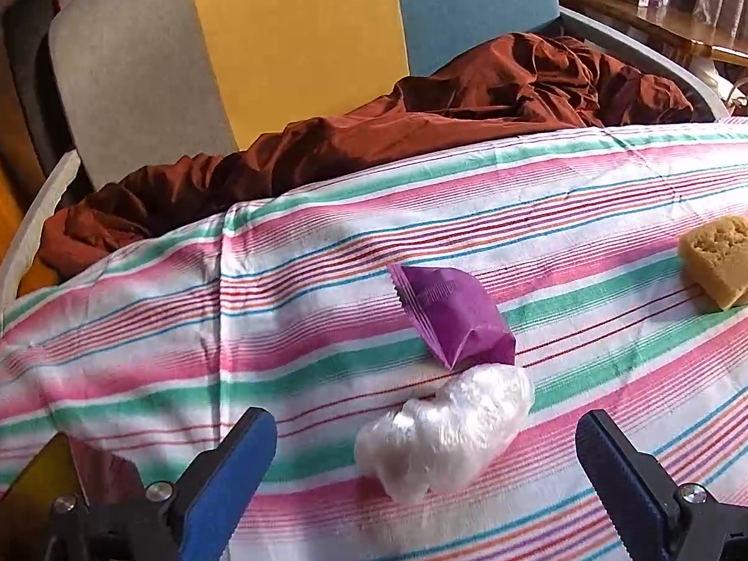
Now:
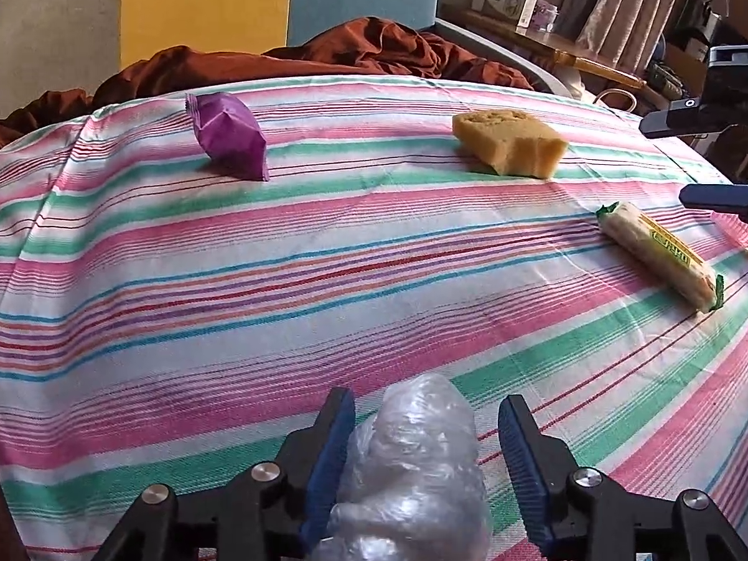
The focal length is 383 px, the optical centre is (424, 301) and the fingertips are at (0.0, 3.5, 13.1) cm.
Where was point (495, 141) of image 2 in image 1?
[730, 287]
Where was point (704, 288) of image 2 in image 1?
out of view
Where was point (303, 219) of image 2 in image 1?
[571, 440]
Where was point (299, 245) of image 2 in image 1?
[575, 480]
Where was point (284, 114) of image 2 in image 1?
[491, 234]
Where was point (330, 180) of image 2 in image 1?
[582, 369]
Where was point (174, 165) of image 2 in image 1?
[386, 350]
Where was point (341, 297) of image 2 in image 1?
[615, 540]
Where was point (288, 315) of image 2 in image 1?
out of view
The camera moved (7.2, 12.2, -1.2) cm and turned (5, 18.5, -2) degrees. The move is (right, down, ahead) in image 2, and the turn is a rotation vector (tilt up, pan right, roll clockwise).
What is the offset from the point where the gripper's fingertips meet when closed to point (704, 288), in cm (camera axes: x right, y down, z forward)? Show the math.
Same point in image 1: out of view, so can't triangulate
Depth by eye ≈ 20.1 cm
Right of the camera ≈ 18.3 cm
Down from the camera ≈ -0.8 cm
Offset = (right, down, depth) - fingertips = (18.3, -0.8, 20.1) - (0.0, 3.5, 13.1) = (18.3, -4.3, 7.0) cm
Would closing now pinch that exact spot? no
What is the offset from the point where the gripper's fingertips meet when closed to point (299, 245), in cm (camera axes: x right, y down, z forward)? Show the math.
Same point in image 1: (575, 480)
Lens distortion: too large to triangulate
Depth by eye ≈ 16.7 cm
Right of the camera ≈ -5.7 cm
Down from the camera ≈ -2.6 cm
Offset = (right, down, depth) - fingertips = (-5.7, -2.6, 16.7) - (0.0, 3.5, 13.1) = (-5.7, -6.1, 3.6) cm
Would closing now pinch that exact spot? no
